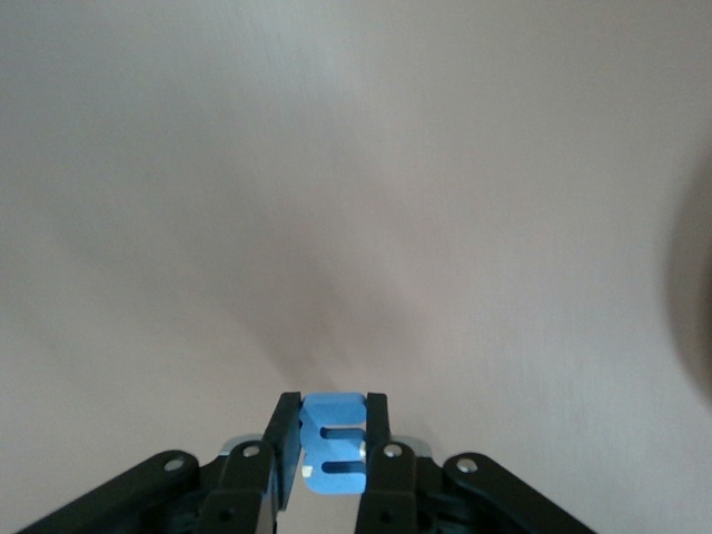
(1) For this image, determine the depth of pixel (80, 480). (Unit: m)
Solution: The depth is 0.23 metres.
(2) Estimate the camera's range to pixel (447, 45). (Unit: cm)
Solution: 19 centimetres from the camera.
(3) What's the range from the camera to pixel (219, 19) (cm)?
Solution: It's about 20 centimetres away.
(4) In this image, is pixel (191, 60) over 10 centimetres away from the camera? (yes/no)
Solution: Yes
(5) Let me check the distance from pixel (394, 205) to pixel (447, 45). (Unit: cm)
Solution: 8 centimetres or so.
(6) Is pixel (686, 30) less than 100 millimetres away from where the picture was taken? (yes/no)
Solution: No
